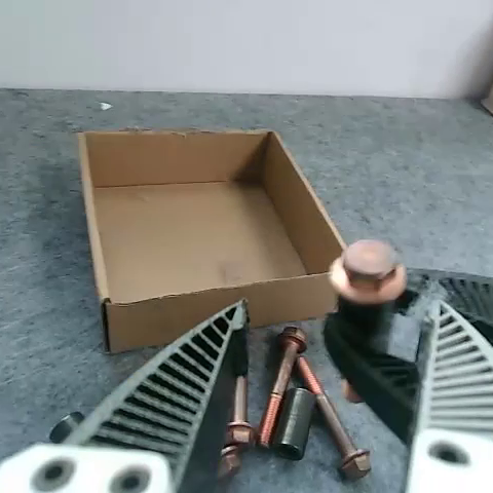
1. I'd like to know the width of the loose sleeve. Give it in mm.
about 16 millimeters
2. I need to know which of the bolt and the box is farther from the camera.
the box
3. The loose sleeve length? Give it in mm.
about 36 millimeters
